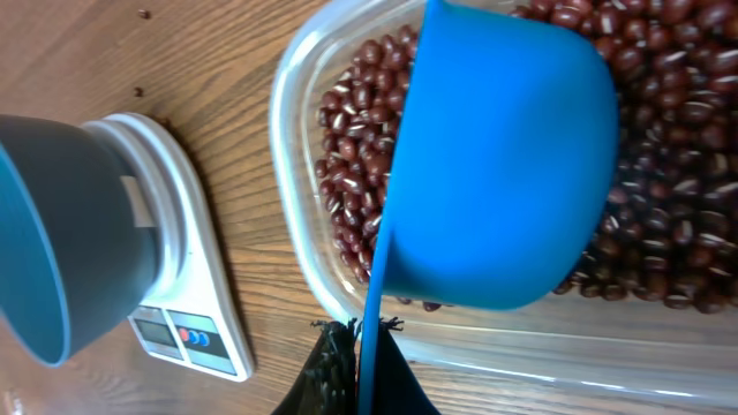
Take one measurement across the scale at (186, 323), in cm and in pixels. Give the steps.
Actual span ≈ 21.7 cm
Edge pixels: (123, 113), (200, 371)
Span in pixels = sqrt((200 - 123)^2 + (371 - 113)^2) = 269 px
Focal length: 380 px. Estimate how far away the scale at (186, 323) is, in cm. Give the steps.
Distance from the camera = focal length * actual span / span in pixels = 380 * 21.7 / 269 = 30.7 cm
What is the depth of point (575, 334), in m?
0.163
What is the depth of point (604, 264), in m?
0.114
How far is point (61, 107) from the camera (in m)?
0.372
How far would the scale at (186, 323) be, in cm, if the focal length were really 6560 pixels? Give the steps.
Distance from the camera = focal length * actual span / span in pixels = 6560 * 21.7 / 269 = 529.2 cm
